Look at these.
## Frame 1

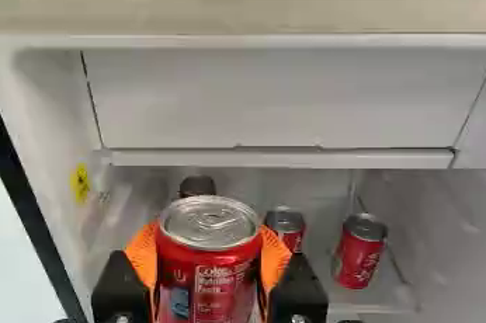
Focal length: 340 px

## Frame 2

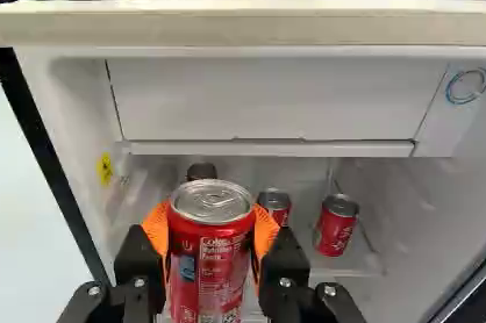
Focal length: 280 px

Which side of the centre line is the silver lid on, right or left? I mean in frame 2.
right
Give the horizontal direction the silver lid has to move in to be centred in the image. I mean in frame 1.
left
